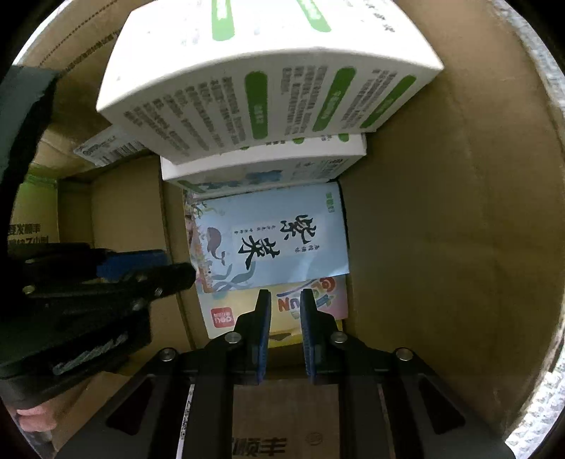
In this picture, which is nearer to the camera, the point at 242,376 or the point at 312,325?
the point at 242,376

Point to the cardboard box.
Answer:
(441, 219)

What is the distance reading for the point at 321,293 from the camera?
7.49 inches

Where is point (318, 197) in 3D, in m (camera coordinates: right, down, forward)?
(0.031, -0.033, 0.180)

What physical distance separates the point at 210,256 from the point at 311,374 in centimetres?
14.1

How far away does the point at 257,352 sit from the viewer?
72 millimetres

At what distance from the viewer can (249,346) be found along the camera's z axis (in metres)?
0.075

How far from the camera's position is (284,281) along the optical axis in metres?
0.185

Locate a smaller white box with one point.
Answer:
(265, 166)

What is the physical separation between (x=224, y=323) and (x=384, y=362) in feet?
0.522

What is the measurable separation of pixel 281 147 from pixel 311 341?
0.096 metres

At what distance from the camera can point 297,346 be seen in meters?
0.194

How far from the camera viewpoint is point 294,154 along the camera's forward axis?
0.368 feet

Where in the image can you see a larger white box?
(254, 81)

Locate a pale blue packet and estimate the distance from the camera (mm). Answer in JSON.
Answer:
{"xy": [272, 237], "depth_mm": 182}

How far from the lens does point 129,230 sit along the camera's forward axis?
0.184 meters

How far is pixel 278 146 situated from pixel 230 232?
0.094 metres

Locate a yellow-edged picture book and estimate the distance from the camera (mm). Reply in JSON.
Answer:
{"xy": [283, 311], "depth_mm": 190}

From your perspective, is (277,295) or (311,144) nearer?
(311,144)

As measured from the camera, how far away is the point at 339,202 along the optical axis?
18.1 cm

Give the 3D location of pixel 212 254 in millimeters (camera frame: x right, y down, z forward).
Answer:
(-61, 15, 183)

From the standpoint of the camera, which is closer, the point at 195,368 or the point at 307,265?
the point at 195,368
